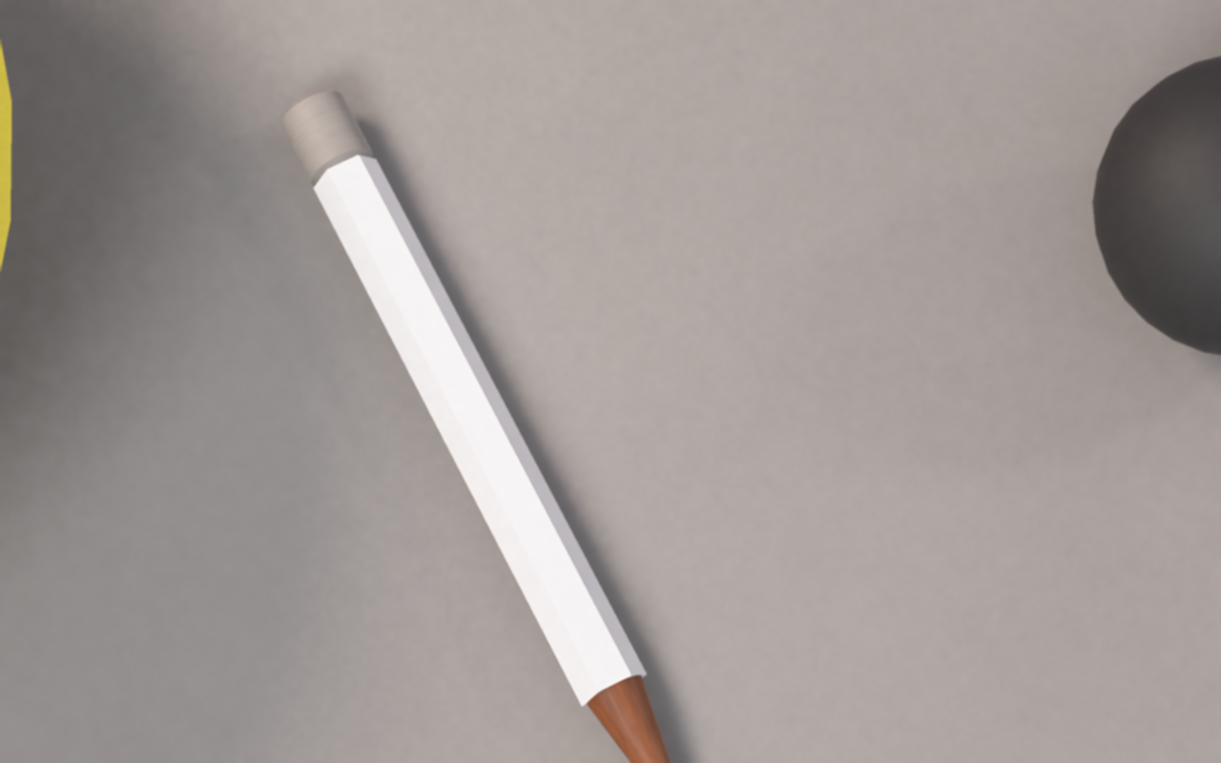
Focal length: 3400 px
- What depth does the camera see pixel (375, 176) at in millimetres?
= 494
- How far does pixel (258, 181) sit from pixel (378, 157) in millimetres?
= 18
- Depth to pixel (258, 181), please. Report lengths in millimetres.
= 502
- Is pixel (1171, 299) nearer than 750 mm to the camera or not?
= yep
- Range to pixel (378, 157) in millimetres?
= 504
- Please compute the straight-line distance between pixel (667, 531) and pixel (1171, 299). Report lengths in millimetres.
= 79
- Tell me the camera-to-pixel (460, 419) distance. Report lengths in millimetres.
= 481
